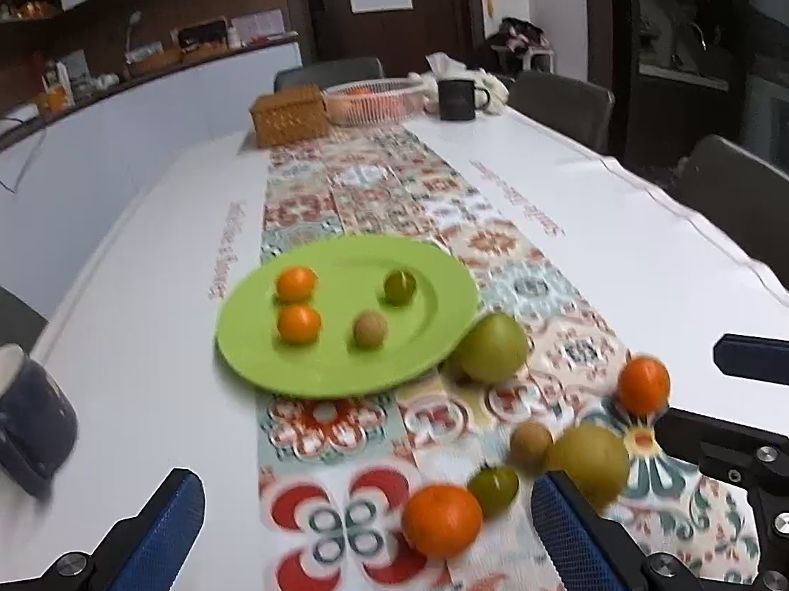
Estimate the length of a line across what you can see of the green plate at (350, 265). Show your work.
True size ≈ 21.6 cm
Edges: (217, 341), (476, 291)
Apparent size = √((476 - 217)² + (341 - 291)²) = 264 px
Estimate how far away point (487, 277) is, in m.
0.402
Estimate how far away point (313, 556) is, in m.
0.226
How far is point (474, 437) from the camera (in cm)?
27.2
